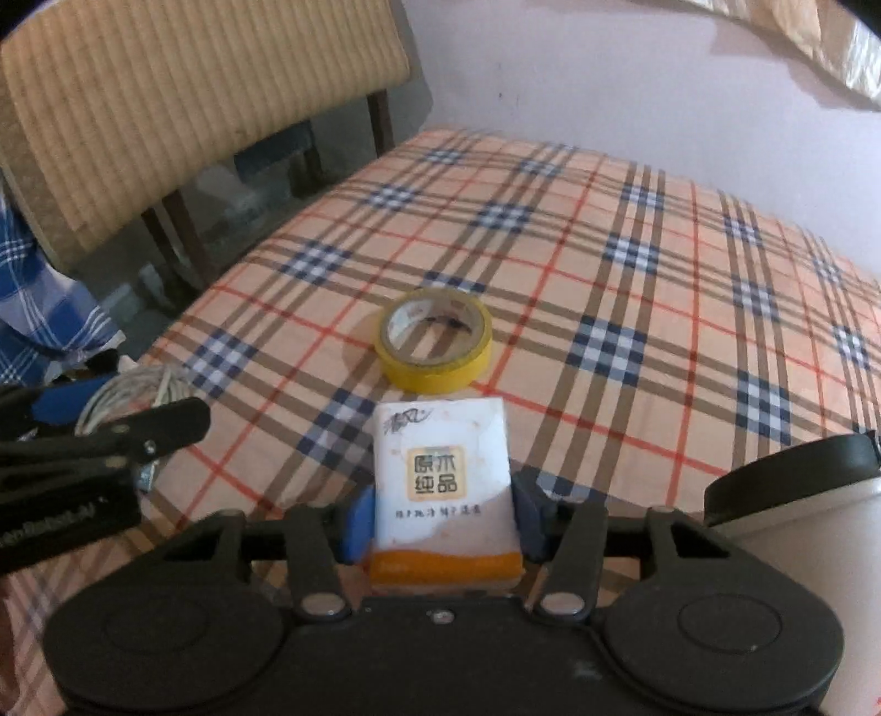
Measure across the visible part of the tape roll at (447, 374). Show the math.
Physical size ~ 5.7 cm
Opposite edges: (377, 338), (491, 343)
Size in pixels = sqrt((491 - 377)**2 + (343 - 338)**2) = 114 px
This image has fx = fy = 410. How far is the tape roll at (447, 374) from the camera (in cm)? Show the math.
Depth = focal length * physical size / size in pixels = 410 * 5.7 / 114 = 20.5 cm
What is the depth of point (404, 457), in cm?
13.7
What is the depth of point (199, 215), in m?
1.06
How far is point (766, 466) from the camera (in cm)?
9.2
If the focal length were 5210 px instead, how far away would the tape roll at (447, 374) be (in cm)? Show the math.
Depth = focal length * physical size / size in pixels = 5210 * 5.7 / 114 = 260.5 cm
